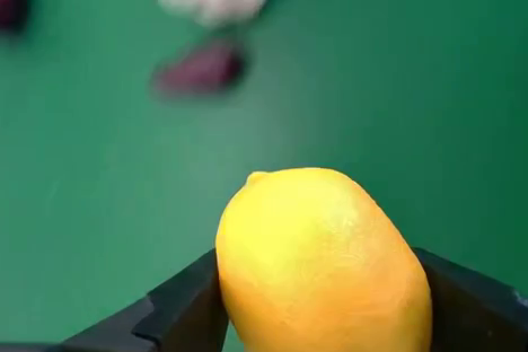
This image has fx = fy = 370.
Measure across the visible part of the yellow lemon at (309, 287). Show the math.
Physical span ~ 4.8 cm
Edge pixels: (221, 287), (428, 287)
Apparent span = 428 - 221 = 207 px
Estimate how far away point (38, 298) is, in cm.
22.8
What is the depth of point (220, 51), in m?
0.210
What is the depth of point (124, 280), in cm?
22.6
